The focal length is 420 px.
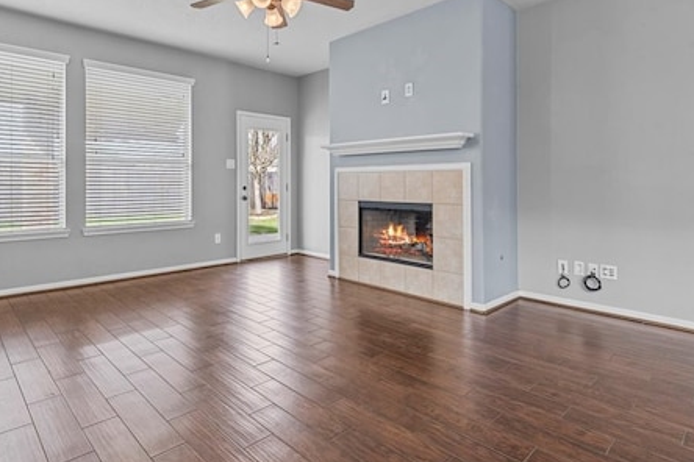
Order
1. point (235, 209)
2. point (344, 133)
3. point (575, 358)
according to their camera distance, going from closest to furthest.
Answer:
point (575, 358) < point (344, 133) < point (235, 209)

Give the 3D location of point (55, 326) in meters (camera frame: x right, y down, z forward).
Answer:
(-2.33, 0.76, 3.23)

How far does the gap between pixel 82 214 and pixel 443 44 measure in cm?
423

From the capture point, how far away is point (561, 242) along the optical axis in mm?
4044

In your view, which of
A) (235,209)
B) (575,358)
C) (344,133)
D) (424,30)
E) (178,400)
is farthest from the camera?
(235,209)

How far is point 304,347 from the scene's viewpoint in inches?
116

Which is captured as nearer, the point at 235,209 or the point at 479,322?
the point at 479,322

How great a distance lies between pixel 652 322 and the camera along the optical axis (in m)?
3.61

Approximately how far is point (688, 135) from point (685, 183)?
1.23ft

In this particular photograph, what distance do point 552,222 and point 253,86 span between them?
14.5ft

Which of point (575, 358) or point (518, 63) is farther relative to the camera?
point (518, 63)

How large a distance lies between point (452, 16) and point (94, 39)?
12.8 ft

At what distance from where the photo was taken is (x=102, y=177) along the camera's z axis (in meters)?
4.60

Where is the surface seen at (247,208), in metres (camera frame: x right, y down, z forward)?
(-1.50, -0.35, 6.10)

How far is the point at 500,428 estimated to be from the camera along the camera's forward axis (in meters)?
2.05

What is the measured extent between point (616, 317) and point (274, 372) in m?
2.98

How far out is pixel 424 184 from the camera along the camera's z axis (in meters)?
4.19

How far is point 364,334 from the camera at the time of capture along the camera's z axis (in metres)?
3.22

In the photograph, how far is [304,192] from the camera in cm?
676

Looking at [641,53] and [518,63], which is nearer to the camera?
[641,53]

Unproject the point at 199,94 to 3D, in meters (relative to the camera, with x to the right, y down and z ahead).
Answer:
(-2.02, -1.86, 5.41)

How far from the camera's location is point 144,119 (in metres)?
4.91

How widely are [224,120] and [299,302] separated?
3080 mm
